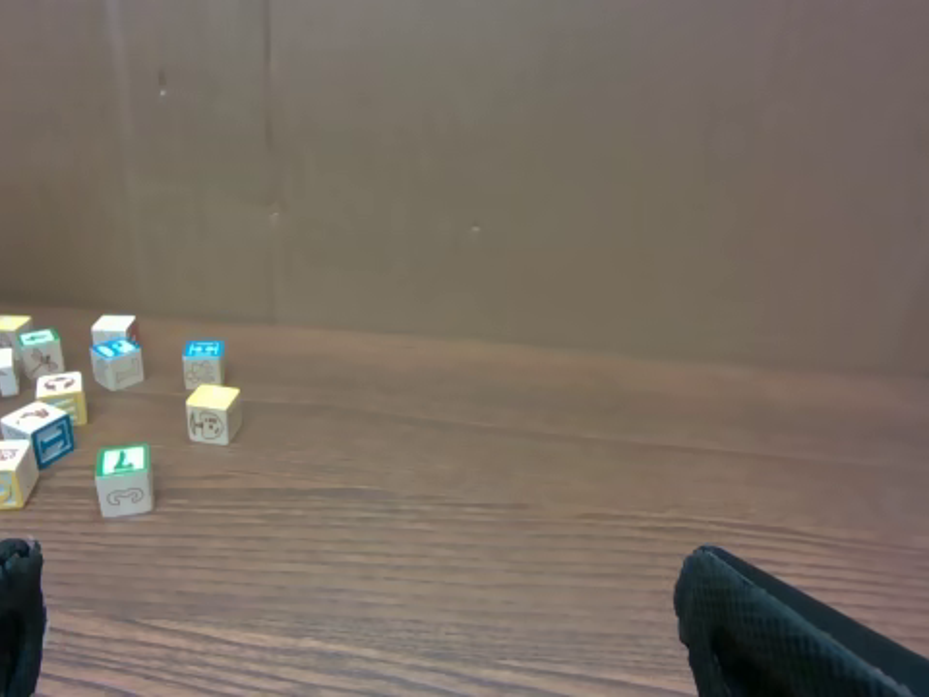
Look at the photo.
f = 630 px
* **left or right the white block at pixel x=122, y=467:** left
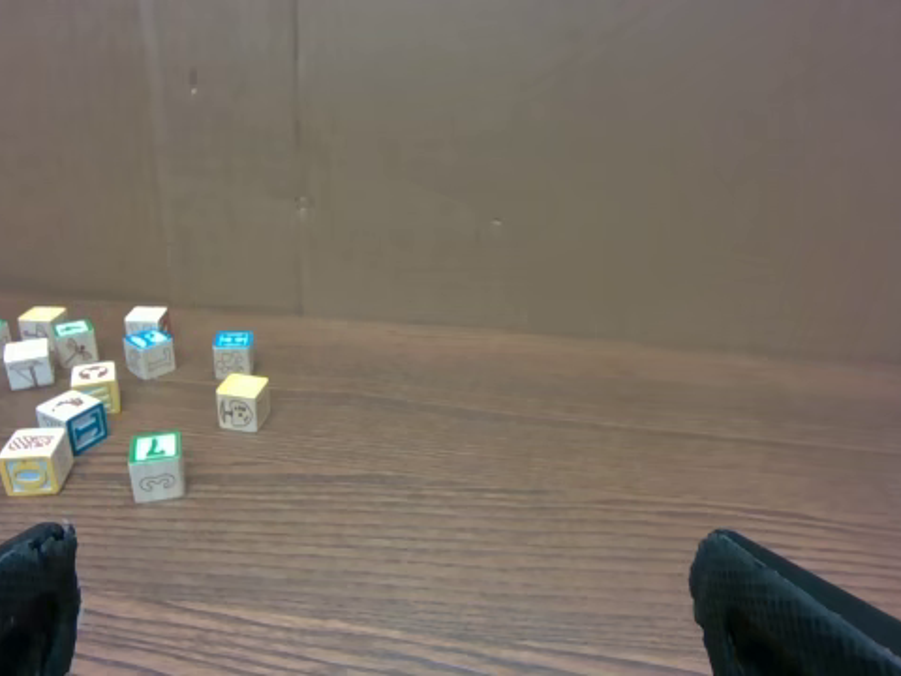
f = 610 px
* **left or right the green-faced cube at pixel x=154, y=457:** left
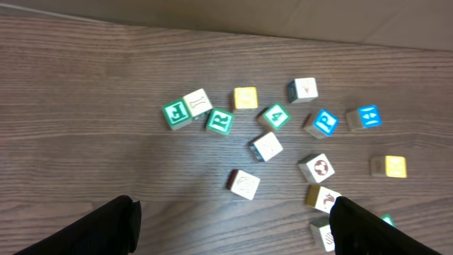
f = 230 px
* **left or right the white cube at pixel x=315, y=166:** right
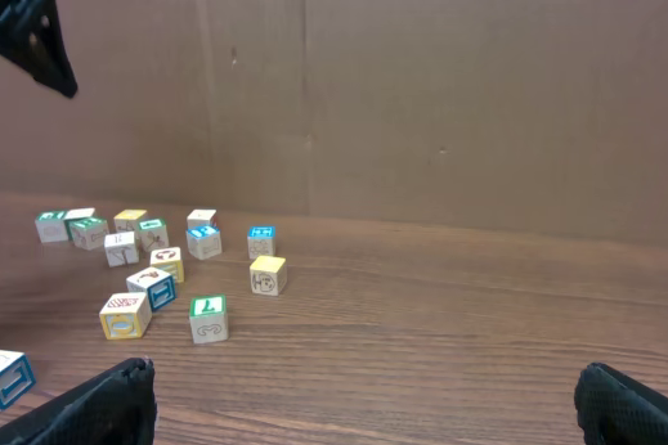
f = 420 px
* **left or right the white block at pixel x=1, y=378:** left
